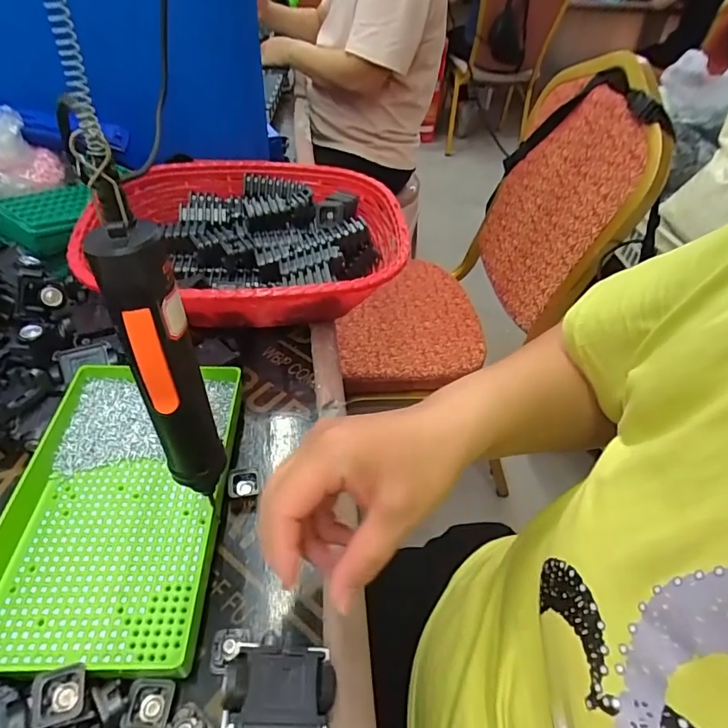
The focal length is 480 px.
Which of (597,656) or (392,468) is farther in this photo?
(392,468)

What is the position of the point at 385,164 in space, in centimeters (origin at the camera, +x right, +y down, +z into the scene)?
(5.1, -49.1, 118.4)

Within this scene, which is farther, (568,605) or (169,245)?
(169,245)

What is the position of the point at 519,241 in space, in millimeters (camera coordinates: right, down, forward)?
(300, -236, 936)

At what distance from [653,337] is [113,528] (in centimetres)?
38.7

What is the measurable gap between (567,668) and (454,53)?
2334mm

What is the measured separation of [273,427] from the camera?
1.493 feet

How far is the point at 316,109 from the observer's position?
3.901 ft

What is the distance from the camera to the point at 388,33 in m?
0.863

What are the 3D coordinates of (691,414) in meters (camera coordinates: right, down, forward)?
(0.147, 0.023, 0.221)

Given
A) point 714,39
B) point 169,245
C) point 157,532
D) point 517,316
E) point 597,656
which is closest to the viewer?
point 597,656

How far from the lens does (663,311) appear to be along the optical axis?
27.5 centimetres

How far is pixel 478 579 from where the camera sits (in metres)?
0.392

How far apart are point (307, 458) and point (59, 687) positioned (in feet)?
0.654

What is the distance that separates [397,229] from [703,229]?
101.8cm

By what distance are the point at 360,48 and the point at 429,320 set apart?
58.3 cm

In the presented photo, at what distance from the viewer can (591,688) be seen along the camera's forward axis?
8.30 inches

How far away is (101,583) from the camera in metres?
0.342

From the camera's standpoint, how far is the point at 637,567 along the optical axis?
0.213 meters

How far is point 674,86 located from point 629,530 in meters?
1.490

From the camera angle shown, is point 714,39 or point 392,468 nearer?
point 392,468

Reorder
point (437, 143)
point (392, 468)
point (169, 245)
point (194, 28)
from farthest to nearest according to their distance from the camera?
point (437, 143), point (194, 28), point (169, 245), point (392, 468)

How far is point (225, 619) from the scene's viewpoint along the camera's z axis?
342 mm
